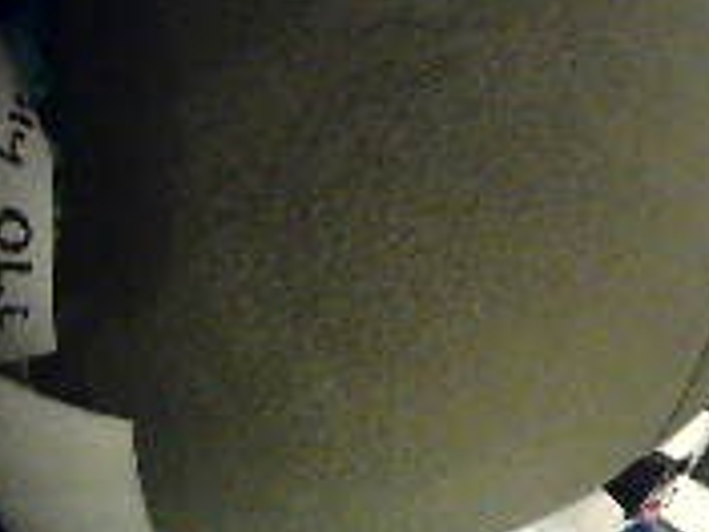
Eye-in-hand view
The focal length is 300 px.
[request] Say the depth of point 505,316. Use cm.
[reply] 9.8 cm
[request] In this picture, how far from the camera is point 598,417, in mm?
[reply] 145 mm
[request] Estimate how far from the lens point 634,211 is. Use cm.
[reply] 9.6 cm
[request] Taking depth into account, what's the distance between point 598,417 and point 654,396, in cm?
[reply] 10.6 cm
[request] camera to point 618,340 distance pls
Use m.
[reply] 0.122 m
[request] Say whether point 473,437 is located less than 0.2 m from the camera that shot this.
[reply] yes
